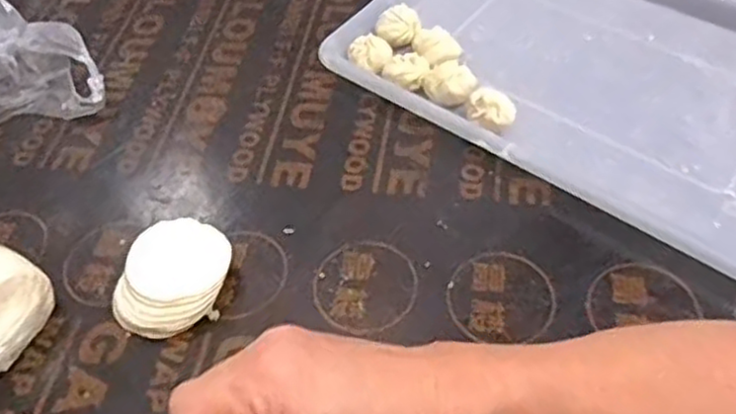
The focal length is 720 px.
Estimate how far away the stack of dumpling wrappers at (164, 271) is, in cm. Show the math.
Edges: (169, 219), (168, 338)
Physical size ~ 7.3 cm
Apparent size = sqrt((169 - 168)**2 + (338 - 219)**2) = 119 px
Distance = focal length * physical size / apparent size = 720 * 7.3 / 119 = 44.2 cm
